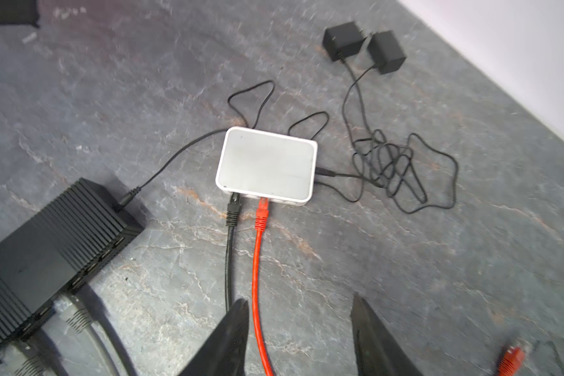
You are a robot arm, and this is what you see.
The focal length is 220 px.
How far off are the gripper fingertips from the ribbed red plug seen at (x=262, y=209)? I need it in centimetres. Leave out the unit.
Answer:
15.1
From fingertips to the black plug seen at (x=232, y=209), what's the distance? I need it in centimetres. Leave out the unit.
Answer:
15.6
